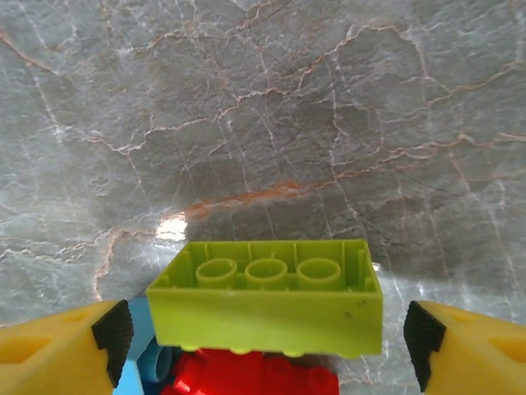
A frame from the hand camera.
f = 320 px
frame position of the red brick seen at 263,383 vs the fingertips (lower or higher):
lower
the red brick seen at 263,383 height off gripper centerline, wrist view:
down 3.5 centimetres
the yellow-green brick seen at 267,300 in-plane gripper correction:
left 0.0 centimetres; up 1.1 centimetres
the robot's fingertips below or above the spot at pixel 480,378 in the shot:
above
